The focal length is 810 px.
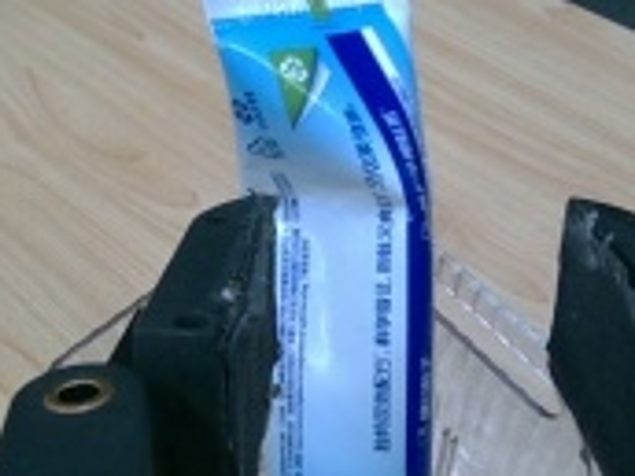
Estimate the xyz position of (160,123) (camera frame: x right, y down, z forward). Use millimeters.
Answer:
(-75, -55, 393)

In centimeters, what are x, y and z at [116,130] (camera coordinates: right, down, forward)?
(-9.6, -5.2, 39.2)

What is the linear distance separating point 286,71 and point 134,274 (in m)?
0.190

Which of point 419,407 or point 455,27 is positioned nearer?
point 419,407

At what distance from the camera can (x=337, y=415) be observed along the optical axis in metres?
0.181

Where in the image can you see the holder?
[503,433]

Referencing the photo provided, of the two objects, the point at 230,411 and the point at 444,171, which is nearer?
the point at 230,411

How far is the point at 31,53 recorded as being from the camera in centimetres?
43.5

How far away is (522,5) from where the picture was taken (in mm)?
443

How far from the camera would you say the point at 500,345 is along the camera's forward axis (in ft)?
0.604

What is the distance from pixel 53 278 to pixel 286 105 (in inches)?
8.03

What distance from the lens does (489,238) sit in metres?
0.337

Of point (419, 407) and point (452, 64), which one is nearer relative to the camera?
point (419, 407)

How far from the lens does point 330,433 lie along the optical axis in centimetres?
18.2

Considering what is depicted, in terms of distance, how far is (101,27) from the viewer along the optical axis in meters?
0.446

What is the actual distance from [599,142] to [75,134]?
24.9 centimetres

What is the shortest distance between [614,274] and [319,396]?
0.107 m

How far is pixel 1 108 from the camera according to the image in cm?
40.6

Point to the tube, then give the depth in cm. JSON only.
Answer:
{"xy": [348, 164], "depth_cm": 17.0}
